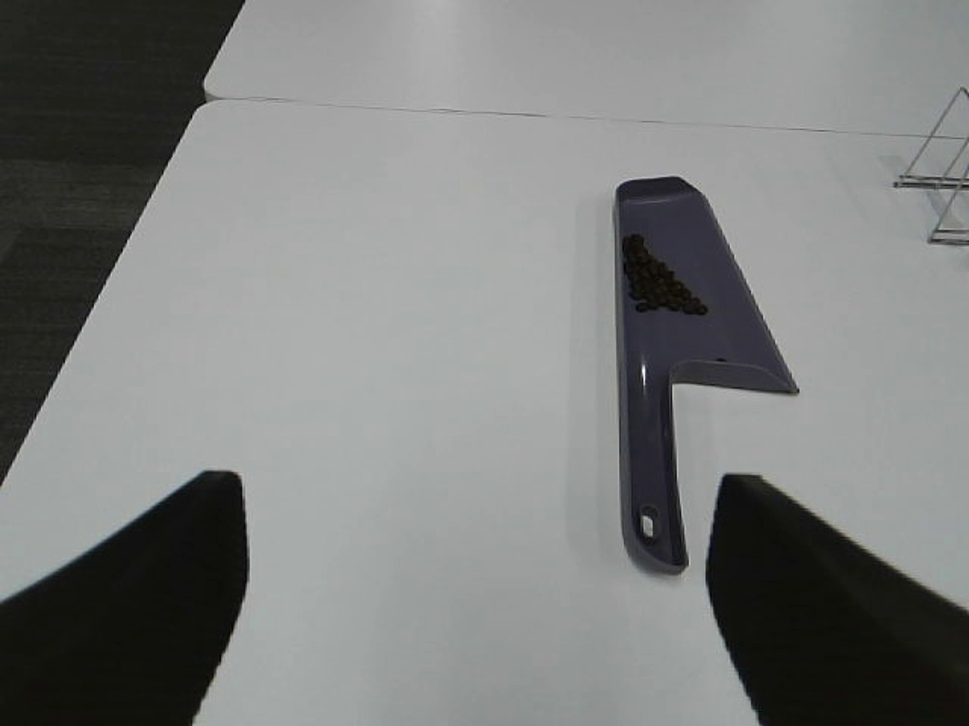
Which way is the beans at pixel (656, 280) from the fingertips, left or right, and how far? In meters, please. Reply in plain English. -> 0.126 m to the right or so.
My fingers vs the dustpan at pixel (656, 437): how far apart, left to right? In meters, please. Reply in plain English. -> Should be 0.104 m to the right.
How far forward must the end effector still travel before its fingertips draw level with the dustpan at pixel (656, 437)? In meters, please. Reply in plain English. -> 0.275 m along the approach axis.
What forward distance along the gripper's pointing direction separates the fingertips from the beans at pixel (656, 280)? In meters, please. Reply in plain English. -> 0.390 m or so.
